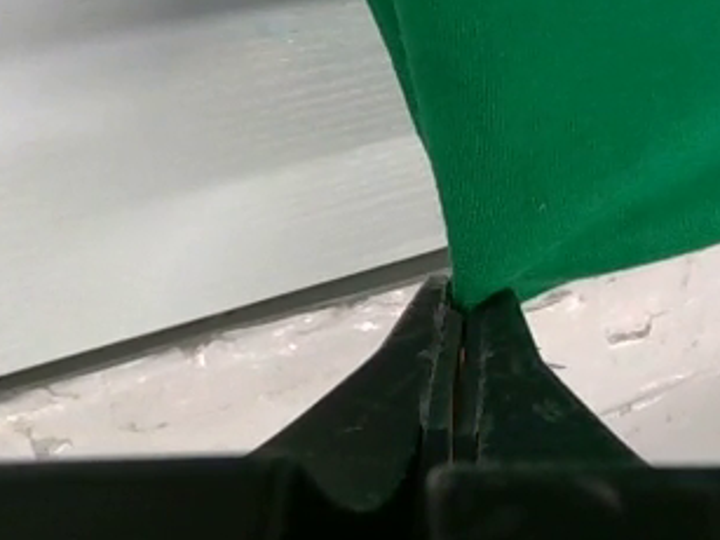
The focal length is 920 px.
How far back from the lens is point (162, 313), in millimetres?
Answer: 240 mm
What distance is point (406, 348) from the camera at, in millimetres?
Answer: 114 mm
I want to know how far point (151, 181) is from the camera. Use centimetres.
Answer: 21.8 cm
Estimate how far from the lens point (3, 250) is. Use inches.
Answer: 8.4 in
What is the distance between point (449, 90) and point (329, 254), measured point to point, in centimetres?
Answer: 11.4 cm
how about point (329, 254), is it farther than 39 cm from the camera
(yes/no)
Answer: no
